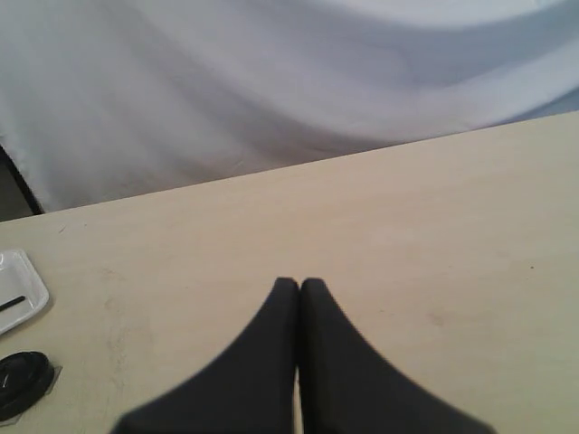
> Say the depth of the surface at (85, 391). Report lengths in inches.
I'd say 15.1 in.
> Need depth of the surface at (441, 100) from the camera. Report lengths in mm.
The depth is 1191 mm.
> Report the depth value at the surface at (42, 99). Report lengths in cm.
It's roughly 110.6 cm from the lens.
